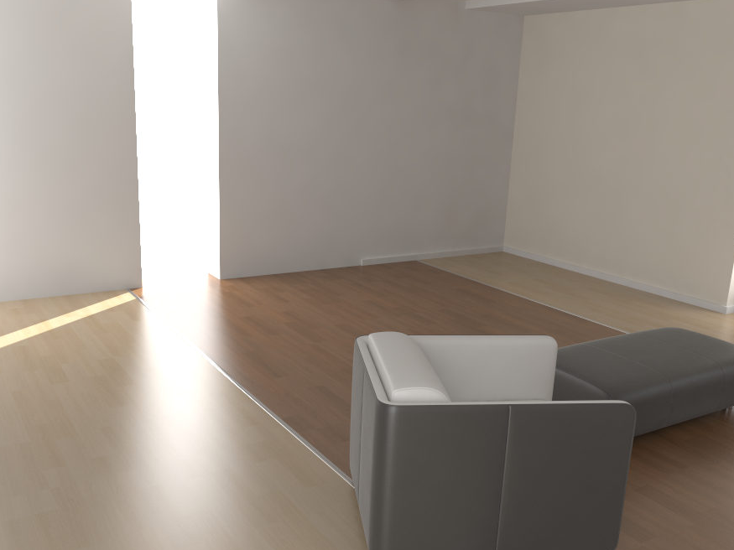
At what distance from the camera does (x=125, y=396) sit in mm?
4070

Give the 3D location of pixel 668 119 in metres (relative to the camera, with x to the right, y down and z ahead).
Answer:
(2.63, -1.35, 6.57)

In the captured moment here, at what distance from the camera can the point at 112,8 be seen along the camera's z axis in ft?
18.7

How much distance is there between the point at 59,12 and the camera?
217 inches

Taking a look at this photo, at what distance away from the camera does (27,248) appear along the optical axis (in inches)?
226

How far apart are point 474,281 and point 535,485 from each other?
4.47 metres

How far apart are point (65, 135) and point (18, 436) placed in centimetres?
292

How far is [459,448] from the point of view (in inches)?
99.8

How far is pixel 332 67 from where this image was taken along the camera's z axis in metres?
6.81

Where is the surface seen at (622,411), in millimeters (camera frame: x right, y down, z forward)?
(884, 473, 2590)

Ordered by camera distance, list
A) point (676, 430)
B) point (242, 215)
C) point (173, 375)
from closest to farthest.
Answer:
1. point (676, 430)
2. point (173, 375)
3. point (242, 215)

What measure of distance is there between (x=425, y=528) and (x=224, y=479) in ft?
3.45

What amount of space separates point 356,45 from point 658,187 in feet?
9.88

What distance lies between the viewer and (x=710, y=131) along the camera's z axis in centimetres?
625

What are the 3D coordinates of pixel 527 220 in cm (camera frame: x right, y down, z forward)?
(173, -59, 811)

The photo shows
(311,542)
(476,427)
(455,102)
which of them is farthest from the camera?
(455,102)

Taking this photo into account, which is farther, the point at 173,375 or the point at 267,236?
the point at 267,236

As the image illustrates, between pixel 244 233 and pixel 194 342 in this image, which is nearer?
pixel 194 342

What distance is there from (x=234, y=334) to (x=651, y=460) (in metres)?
2.84

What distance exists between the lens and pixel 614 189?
7112 mm

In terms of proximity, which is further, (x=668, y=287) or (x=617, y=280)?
(x=617, y=280)

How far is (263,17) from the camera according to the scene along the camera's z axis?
6.36 m

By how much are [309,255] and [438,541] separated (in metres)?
4.71
